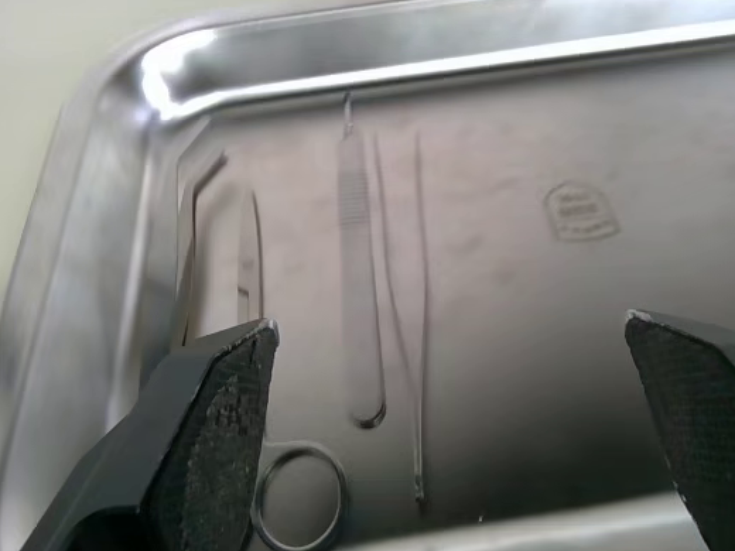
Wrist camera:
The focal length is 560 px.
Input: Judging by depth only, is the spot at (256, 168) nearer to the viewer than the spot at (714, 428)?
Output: No
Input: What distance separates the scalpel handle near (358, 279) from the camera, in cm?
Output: 16.8
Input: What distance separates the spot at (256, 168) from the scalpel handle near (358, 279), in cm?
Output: 5.9
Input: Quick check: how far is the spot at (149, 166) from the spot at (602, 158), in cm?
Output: 15.4
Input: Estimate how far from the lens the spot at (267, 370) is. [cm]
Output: 9.8
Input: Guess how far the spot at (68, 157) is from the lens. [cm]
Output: 18.0
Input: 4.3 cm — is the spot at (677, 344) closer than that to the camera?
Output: No
